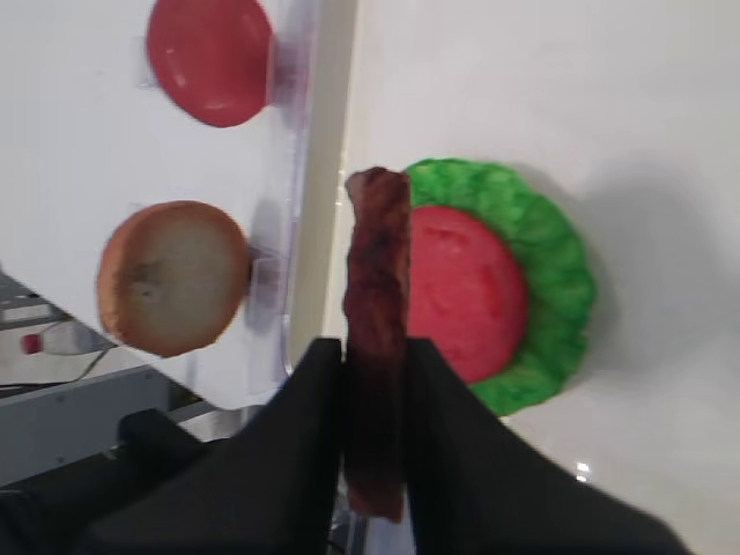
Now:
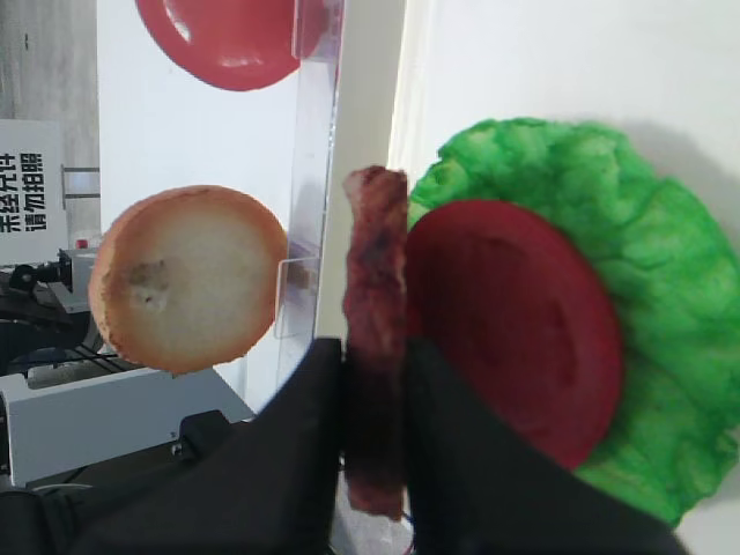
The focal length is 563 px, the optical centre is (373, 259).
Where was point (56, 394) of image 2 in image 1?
out of view
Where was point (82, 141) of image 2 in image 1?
out of view
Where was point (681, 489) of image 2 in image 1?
[558, 371]
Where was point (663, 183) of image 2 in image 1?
[538, 197]
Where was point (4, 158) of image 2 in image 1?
out of view
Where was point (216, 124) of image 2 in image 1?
[161, 147]
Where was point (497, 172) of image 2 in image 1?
[437, 191]
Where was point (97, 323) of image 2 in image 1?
[103, 315]
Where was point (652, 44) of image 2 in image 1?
[527, 114]
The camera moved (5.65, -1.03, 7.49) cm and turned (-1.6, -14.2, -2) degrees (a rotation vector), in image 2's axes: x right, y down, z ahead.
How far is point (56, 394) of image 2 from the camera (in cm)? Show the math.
Match in image 1: out of view, so can't triangulate
Depth by eye ~ 77.3 cm
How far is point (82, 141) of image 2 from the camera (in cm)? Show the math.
Match in image 1: out of view, so can't triangulate
Depth by eye ~ 309.0 cm
